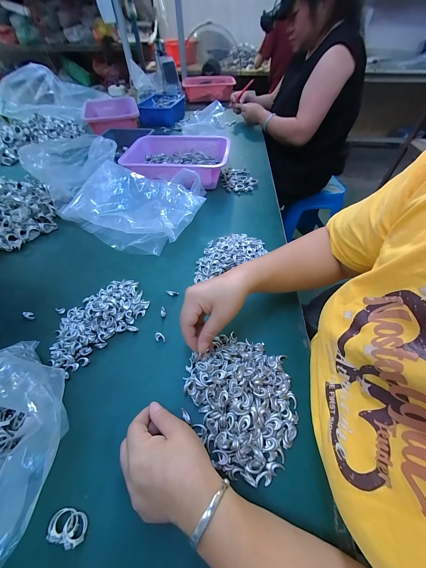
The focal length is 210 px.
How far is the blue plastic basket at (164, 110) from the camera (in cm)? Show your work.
Endpoints: (138, 110), (185, 110)
True size ≈ 23.5 cm
Apparent size = 185 - 138 = 47 px
Depth = focal length · true size / apparent size = 210 · 23.5 / 47 = 105.0 cm
